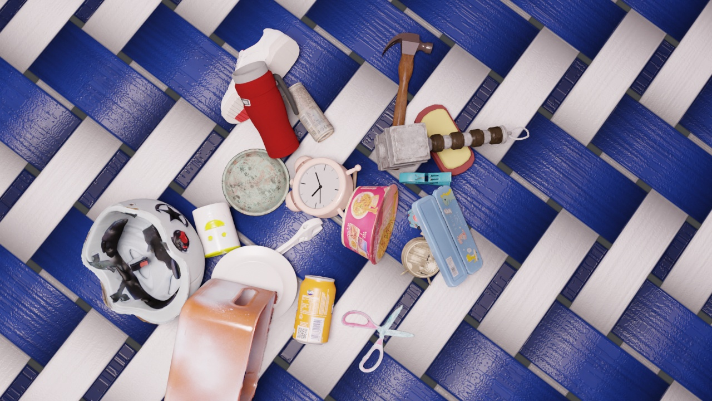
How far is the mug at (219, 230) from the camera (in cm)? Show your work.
Edges: (208, 204), (223, 254)
Actual span across the line of sight: about 11.5 cm
Span in pixels = sqrt((223 - 208)^2 + (254 - 204)^2) = 52 px
Focal length: about 510 px
Depth = focal length * actual span / span in pixels = 510 * 11.5 / 52 = 112.8 cm
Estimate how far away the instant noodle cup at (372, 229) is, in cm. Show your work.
Edges: (373, 186), (373, 264)
Actual span across the line of sight: about 16.9 cm
Span in pixels = 264 - 186 = 78 px
Depth = focal length * actual span / span in pixels = 510 * 16.9 / 78 = 110.5 cm
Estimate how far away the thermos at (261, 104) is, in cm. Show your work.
Edges: (246, 64), (286, 156)
Actual span across the line of sight: about 21.9 cm
Span in pixels = sqrt((286 - 246)^2 + (156 - 64)^2) = 100 px
Depth = focal length * actual span / span in pixels = 510 * 21.9 / 100 = 111.7 cm
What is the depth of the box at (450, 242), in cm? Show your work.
Edges: (418, 199), (464, 280)
Actual span across the line of sight: about 20.7 cm
Span in pixels = sqrt((464 - 418)^2 + (280 - 199)^2) = 93 px
Depth = focal length * actual span / span in pixels = 510 * 20.7 / 93 = 113.5 cm
